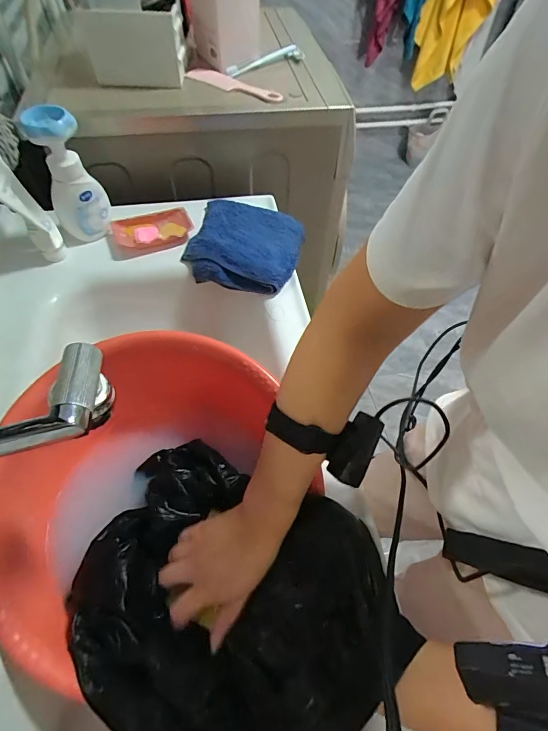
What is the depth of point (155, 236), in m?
0.67
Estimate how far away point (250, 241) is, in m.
0.65
